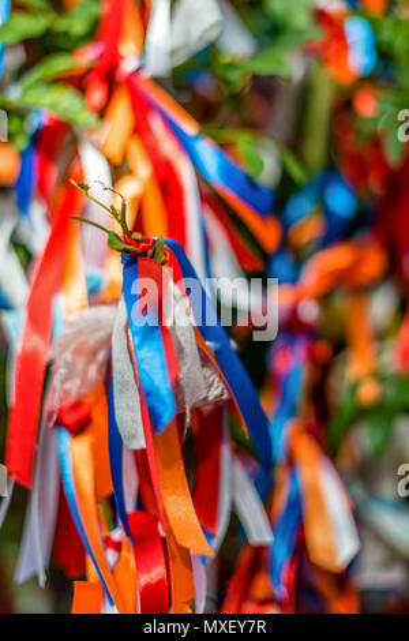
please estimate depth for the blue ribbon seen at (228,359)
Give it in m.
The blue ribbon seen at (228,359) sits 0.930 metres from the camera.
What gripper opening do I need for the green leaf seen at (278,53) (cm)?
For the green leaf seen at (278,53), the width is 3.7 centimetres.
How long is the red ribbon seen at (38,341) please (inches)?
The physical length of the red ribbon seen at (38,341) comes to roughly 10.2 inches.
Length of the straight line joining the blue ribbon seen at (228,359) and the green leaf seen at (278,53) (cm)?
The green leaf seen at (278,53) lies at a distance from the blue ribbon seen at (228,359) of about 35.8 centimetres.
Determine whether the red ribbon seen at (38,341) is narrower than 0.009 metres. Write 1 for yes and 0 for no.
0
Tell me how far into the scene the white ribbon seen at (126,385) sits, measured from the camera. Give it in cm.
The white ribbon seen at (126,385) has a depth from the camera of 88.7 centimetres.
